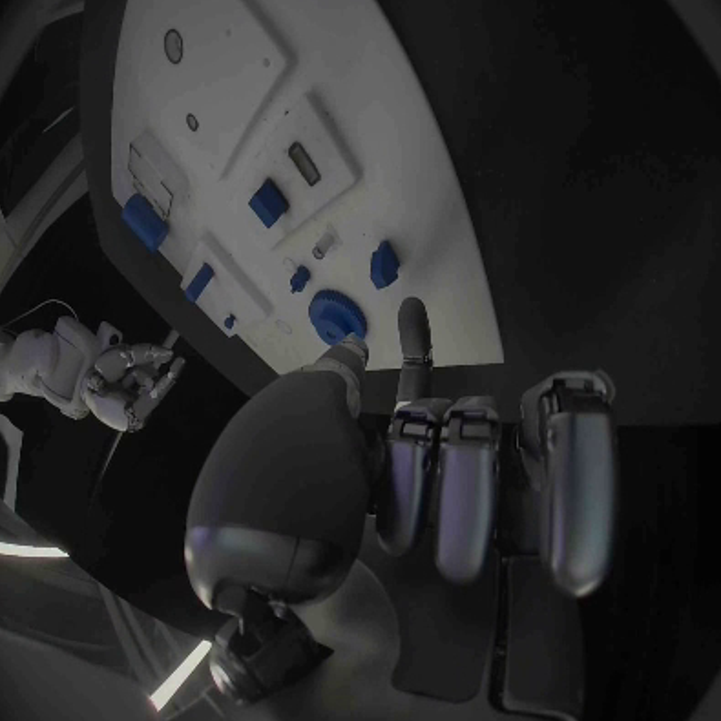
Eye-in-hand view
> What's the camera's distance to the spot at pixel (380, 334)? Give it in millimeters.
243 millimeters
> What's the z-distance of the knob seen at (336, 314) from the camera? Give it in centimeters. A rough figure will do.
23 centimeters
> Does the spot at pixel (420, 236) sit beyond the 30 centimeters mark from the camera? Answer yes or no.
No
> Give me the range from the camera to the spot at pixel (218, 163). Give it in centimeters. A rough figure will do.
15 centimeters
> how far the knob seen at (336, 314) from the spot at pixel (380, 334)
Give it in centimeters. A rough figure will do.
5 centimeters
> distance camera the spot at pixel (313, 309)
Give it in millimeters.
238 millimeters
